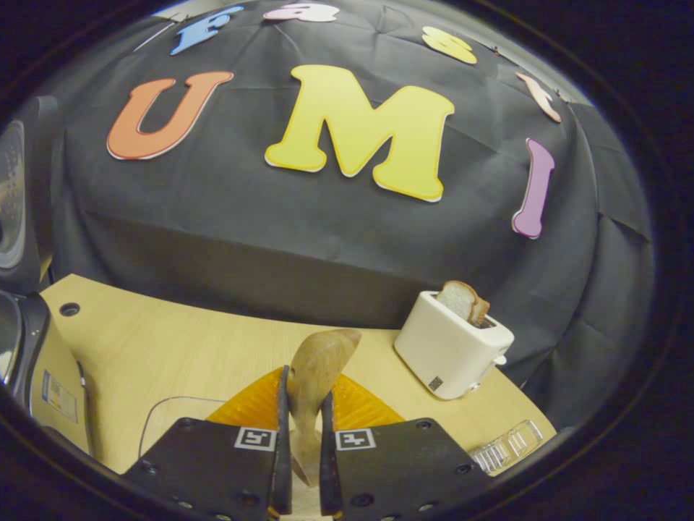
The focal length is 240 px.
Input: How far back from the lens is the table at (168,347), in cm? Roughly is fine.
Output: 28 cm.
Input: How far back from the lens is the surface at (361,255), in cm? Roughly is fine.
Output: 48 cm.
Input: How far back from the lens is the surface at (133,204), in cm? Roughly is fine.
Output: 37 cm.
Input: How far back from the lens is the surface at (214,213), in cm? Roughly is fine.
Output: 42 cm.
Input: How far back from the lens is the surface at (320,259), in cm? Roughly is fine.
Output: 47 cm.
Input: How far back from the lens is the surface at (249,210), in cm? Roughly is fine.
Output: 43 cm.
